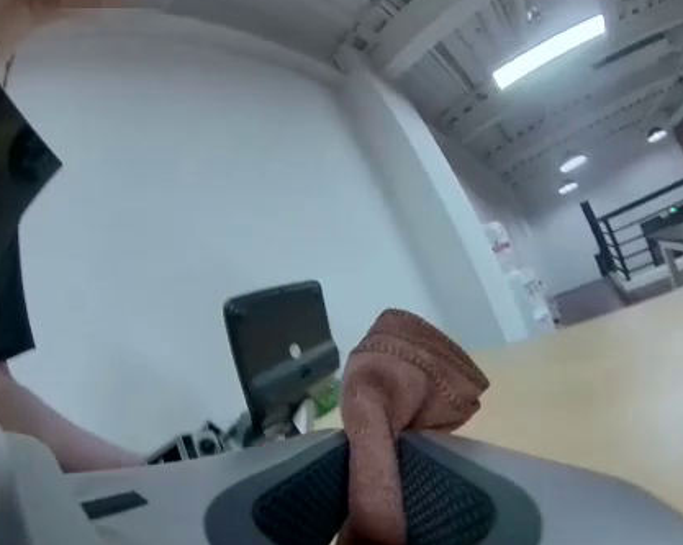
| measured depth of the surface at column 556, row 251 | 427 cm |
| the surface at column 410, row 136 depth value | 140 cm |
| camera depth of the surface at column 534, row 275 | 173 cm |
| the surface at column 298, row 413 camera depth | 20 cm |
